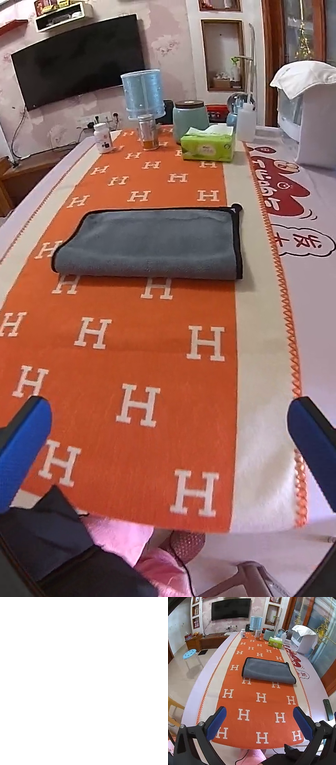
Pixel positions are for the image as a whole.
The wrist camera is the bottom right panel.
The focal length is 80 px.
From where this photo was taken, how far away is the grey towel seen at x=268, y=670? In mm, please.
442 millimeters
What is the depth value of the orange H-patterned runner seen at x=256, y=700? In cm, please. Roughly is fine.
33 centimeters
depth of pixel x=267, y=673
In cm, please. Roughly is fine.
43 centimeters
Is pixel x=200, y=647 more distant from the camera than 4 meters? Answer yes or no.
no
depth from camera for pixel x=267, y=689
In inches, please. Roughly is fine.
15 inches
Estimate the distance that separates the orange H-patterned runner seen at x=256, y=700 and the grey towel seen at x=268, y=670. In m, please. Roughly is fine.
0.19 meters
